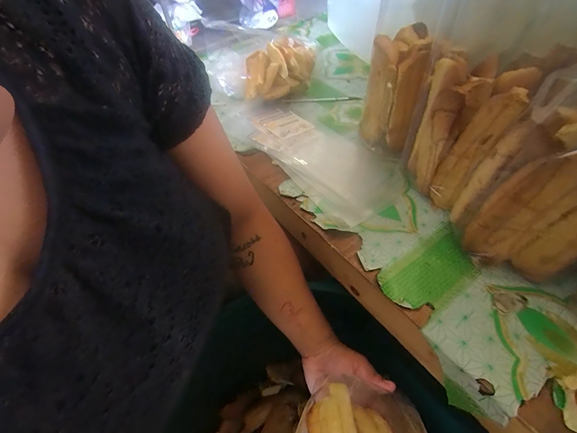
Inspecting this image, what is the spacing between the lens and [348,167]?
1.468ft

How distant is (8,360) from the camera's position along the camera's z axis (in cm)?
12.4

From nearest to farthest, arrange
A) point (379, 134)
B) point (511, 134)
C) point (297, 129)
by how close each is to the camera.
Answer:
point (511, 134), point (379, 134), point (297, 129)

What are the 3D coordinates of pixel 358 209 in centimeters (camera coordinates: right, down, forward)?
(9.1, -0.9, 38.5)

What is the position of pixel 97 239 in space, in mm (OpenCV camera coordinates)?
(-101, 12, 157)

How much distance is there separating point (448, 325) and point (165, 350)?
249mm

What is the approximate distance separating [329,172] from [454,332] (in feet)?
0.828

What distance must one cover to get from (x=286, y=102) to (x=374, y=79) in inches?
8.97

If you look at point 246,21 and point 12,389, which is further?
point 246,21

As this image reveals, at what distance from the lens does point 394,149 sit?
1.445 feet

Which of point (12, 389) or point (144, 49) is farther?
point (144, 49)

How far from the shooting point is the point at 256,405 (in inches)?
21.84

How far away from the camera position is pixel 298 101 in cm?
58.5

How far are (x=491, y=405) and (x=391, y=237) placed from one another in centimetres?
17.6

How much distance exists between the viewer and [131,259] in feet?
0.555

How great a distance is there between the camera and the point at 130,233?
16.9 cm

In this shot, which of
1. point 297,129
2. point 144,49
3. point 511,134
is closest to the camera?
point 144,49

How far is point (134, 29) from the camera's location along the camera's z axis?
0.592 feet

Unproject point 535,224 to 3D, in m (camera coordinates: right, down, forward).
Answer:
(0.228, 0.008, 0.273)

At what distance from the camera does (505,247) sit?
30.3 cm

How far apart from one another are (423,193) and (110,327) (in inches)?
14.80

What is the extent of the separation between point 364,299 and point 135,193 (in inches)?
11.08

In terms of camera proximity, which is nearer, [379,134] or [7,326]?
[7,326]
